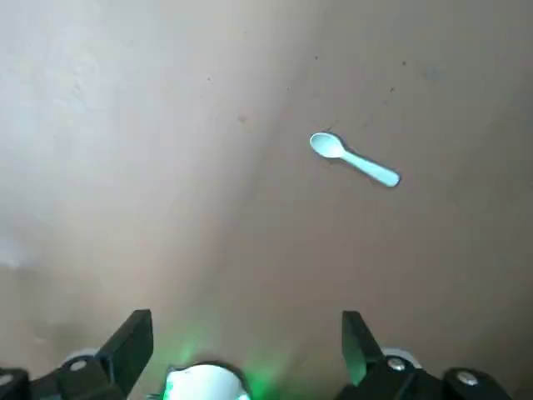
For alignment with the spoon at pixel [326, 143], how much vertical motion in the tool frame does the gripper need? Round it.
up 4 in
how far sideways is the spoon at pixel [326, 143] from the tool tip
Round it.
right 4 in
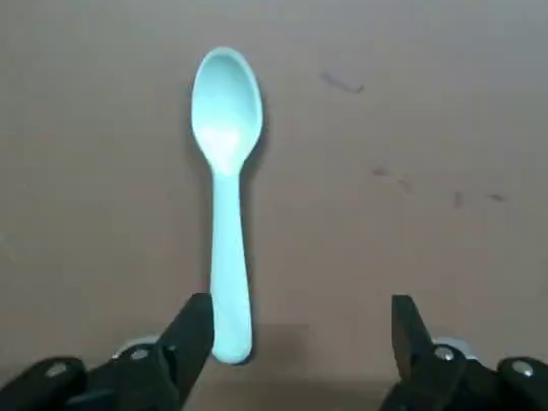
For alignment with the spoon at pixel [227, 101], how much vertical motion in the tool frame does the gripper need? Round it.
up 3 in
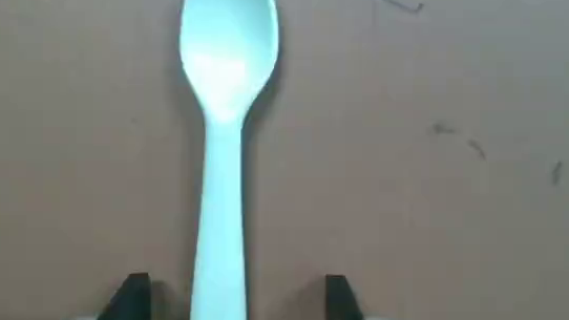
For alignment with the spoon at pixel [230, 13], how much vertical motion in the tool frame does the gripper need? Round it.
up 4 in
